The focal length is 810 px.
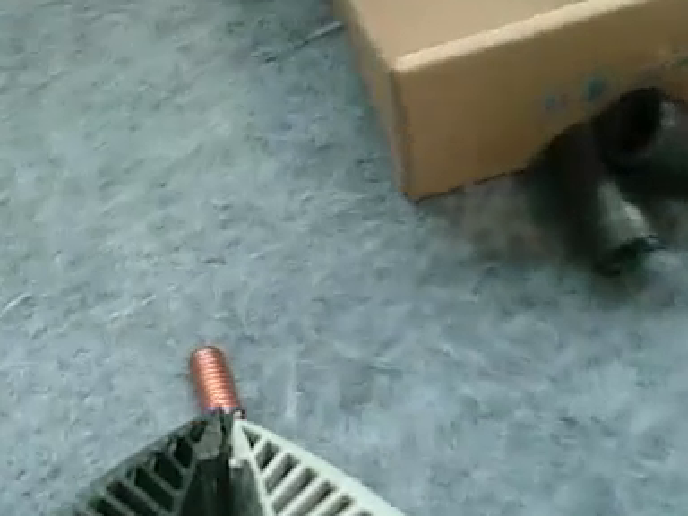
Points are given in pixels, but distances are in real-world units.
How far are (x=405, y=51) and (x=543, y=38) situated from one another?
2.89 inches

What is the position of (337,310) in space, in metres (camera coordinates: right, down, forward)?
(-0.002, 0.014, 0.210)

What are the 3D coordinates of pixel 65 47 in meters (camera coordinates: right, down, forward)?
(-0.094, -0.071, 0.271)

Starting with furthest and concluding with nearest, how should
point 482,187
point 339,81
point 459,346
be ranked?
point 339,81 → point 482,187 → point 459,346

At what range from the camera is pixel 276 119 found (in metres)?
0.24

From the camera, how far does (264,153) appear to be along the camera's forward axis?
239mm

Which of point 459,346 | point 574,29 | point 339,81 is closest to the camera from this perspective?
point 574,29

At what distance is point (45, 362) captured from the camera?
214 millimetres

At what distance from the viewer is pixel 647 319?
7.80 inches

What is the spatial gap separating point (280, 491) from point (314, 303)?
4.15 inches

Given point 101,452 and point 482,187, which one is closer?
point 101,452

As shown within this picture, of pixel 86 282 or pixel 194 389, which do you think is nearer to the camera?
pixel 194 389

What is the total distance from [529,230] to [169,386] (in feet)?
0.33

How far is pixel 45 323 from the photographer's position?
0.721 feet

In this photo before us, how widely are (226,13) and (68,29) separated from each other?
0.183ft

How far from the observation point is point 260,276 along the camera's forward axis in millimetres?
218

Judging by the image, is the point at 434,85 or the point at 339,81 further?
the point at 339,81

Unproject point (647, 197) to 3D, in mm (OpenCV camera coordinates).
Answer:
(72, -14, 201)

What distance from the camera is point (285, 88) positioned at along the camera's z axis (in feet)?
0.82

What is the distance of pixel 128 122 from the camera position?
25.2cm

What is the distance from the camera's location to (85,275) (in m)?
0.23

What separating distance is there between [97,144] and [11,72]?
0.05m

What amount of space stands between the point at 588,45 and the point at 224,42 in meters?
0.12
